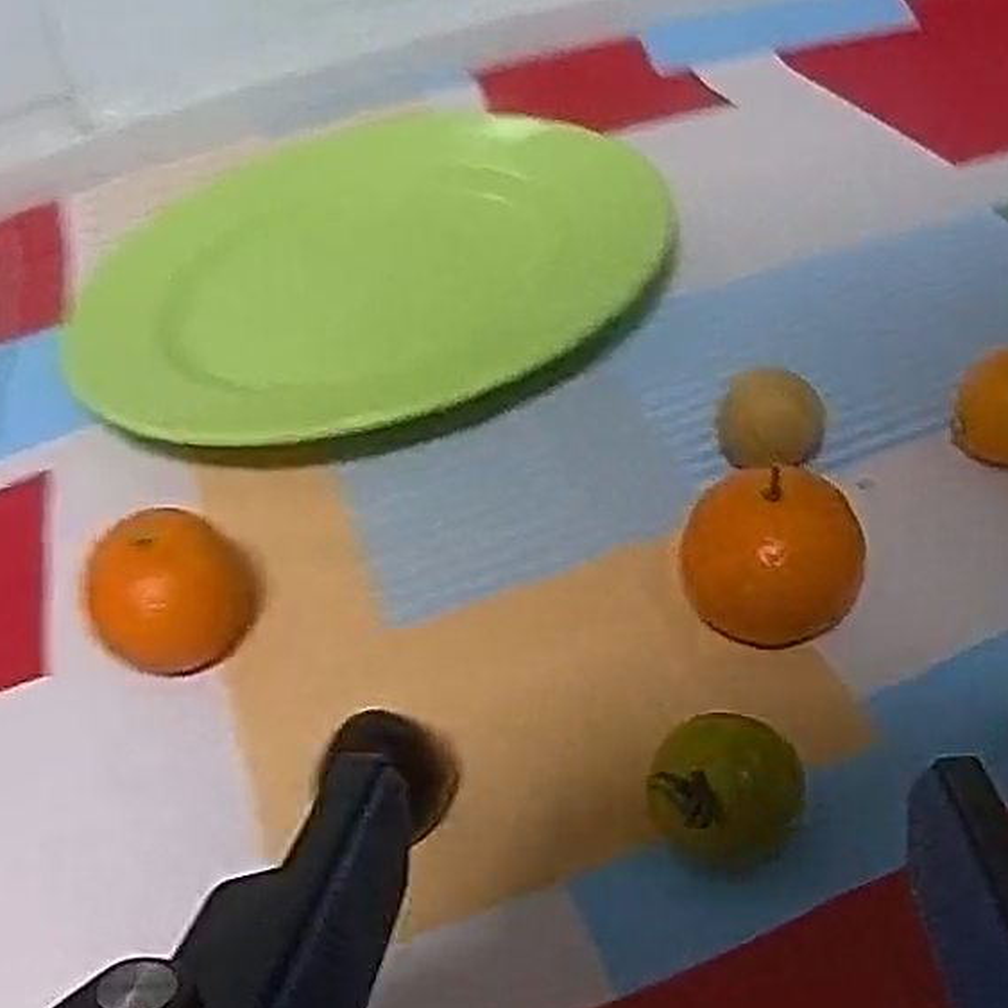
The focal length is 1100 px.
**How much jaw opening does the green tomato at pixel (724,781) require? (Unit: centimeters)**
3 cm

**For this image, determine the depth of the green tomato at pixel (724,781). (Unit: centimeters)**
19 cm

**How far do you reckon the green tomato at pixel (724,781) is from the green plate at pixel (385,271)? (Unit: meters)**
0.25 m

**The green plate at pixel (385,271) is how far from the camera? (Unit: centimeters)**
38 cm

